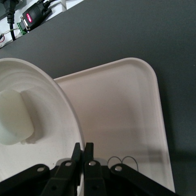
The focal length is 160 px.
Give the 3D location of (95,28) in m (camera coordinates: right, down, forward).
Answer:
(-0.004, -0.107, 0.244)

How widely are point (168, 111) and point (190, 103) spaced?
24 mm

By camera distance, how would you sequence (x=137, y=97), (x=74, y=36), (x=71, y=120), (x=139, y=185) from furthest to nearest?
(x=74, y=36), (x=137, y=97), (x=71, y=120), (x=139, y=185)

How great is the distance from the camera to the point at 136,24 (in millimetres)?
213

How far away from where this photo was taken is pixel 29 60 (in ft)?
1.017

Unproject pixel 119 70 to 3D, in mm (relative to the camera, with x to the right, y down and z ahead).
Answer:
(28, -37, 216)

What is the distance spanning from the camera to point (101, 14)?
9.48 inches

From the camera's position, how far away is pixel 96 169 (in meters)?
0.110

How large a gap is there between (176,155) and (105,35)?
18.3cm

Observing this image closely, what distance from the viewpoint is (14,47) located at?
33.6 cm

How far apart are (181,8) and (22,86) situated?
8.11 inches

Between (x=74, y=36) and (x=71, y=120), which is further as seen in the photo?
(x=74, y=36)

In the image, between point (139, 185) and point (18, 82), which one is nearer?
point (139, 185)

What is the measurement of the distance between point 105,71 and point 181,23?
10.7 cm

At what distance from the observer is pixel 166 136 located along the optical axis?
0.185 m

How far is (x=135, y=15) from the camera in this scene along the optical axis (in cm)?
21.5

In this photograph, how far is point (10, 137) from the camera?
168 millimetres
